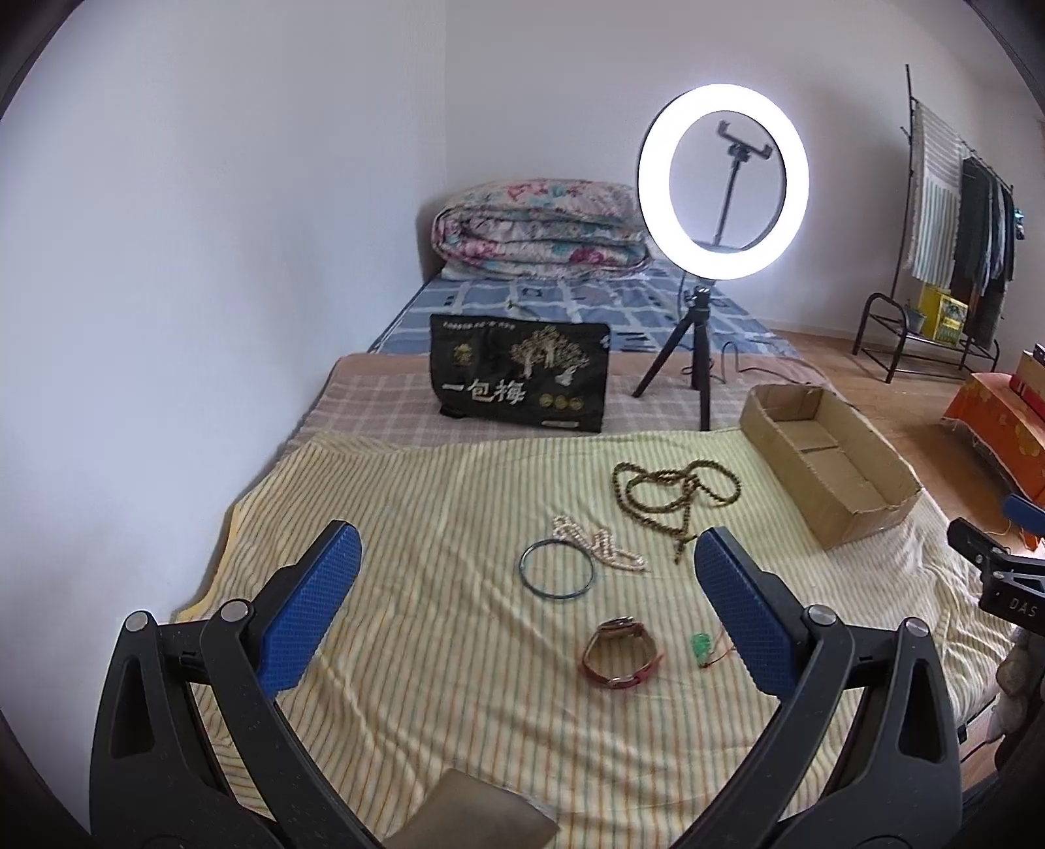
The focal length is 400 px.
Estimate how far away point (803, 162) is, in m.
0.352
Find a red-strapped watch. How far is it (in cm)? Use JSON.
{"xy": [621, 654], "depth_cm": 27.5}
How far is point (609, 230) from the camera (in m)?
1.167
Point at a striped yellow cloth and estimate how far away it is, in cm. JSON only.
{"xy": [405, 510], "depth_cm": 40.6}
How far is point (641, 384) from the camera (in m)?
0.613
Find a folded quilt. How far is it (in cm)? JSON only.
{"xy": [543, 226], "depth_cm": 117.1}
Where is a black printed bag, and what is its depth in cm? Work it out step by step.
Pixel: (520, 373)
Edge pixels: (429, 367), (606, 379)
Size in pixels = sqrt((606 - 429)**2 + (379 - 367)**2) = 177 px
Real size ~ 23.5 cm
Distance from the camera = focal length * real size / size in pixels = 400 * 23.5 / 177 = 53.1 cm
